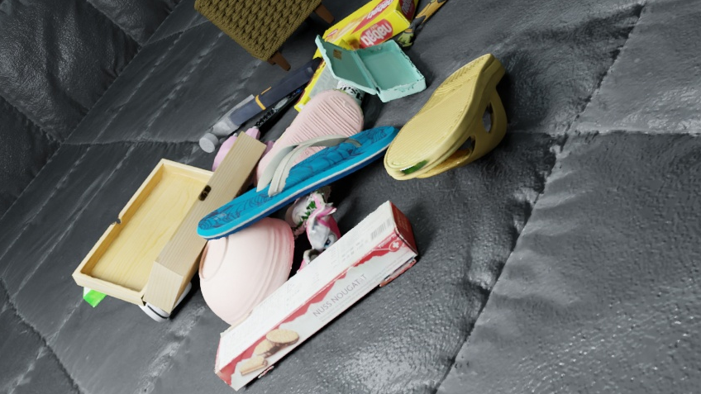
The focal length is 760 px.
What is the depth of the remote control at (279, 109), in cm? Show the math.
Opposite edges: (302, 87), (255, 135)
Physical size across the view ≈ 12.3 cm
Size in the image = √((302 - 255)² + (135 - 87)²) = 67 px
Depth = focal length × physical size / size in the image = 760 × 12.3 / 67 = 139.5 cm
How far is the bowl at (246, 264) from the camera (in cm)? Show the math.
Opposite edges: (204, 300), (288, 225)
Physical size across the view ≈ 14.5 cm
Size in the image = √((288 - 204)² + (300 - 225)²) = 113 px
Depth = focal length × physical size / size in the image = 760 × 14.5 / 113 = 97.5 cm
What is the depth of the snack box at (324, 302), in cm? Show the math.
Opposite edges: (219, 377), (410, 224)
Physical size across the view ≈ 27.7 cm
Size in the image = √((410 - 219)² + (377 - 224)²) = 245 px
Depth = focal length × physical size / size in the image = 760 × 27.7 / 245 = 85.9 cm
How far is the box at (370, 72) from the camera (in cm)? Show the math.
Opposite edges: (315, 40), (425, 87)
Physical size across the view ≈ 17.5 cm
Size in the image = √((425 - 315)² + (87 - 40)²) = 120 px
Depth = focal length × physical size / size in the image = 760 × 17.5 / 120 = 110.8 cm
